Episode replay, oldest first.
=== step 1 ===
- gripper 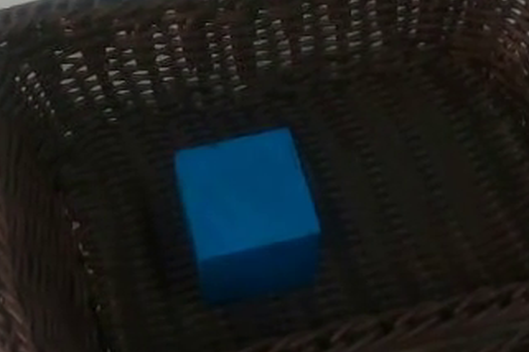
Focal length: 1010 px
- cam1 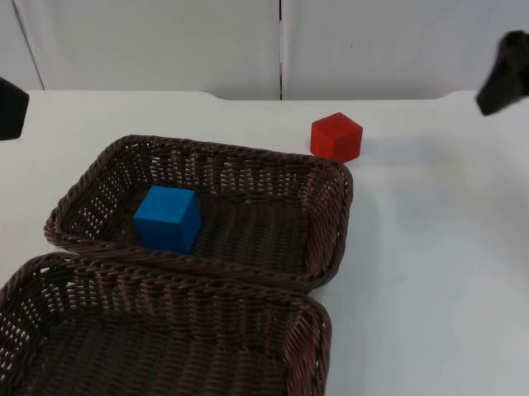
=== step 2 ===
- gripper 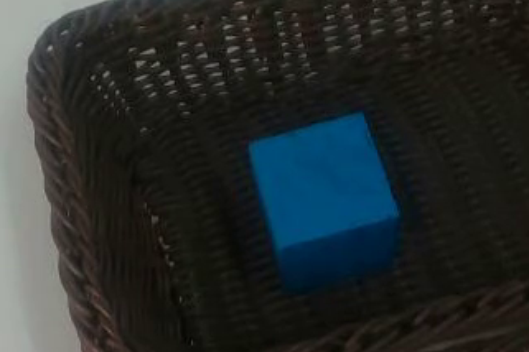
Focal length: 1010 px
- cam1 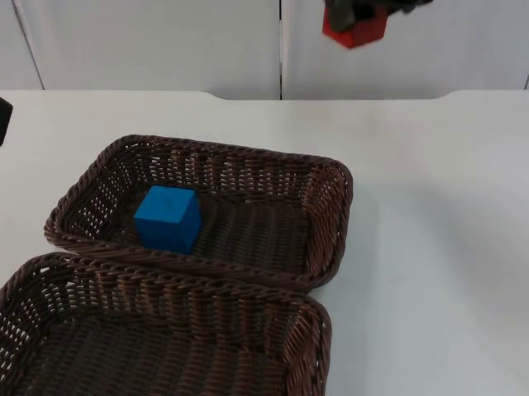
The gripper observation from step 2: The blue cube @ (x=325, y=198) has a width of 2.0 inches.
